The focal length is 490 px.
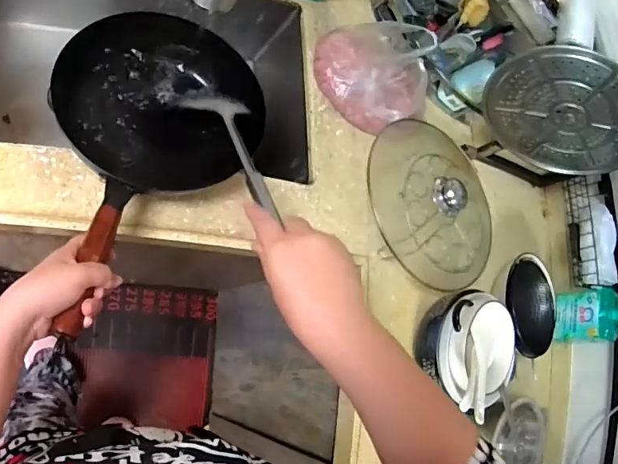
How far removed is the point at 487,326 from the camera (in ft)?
2.540

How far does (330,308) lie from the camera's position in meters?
0.400

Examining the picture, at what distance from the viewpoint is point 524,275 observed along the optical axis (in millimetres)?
932

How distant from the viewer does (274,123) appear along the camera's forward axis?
89.2 centimetres

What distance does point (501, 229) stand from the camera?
95.7cm

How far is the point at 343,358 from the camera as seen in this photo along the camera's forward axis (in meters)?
0.396

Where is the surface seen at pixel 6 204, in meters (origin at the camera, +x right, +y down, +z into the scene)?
(-0.367, -0.043, 0.525)

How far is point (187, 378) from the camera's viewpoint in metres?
1.467

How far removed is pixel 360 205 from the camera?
0.811 metres

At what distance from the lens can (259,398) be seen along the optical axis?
44.35 inches

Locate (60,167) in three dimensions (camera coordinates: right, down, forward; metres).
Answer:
(-0.311, -0.091, 0.570)

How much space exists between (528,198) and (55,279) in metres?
1.014

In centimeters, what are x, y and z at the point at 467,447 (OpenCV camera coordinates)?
(15.0, 17.6, 38.7)
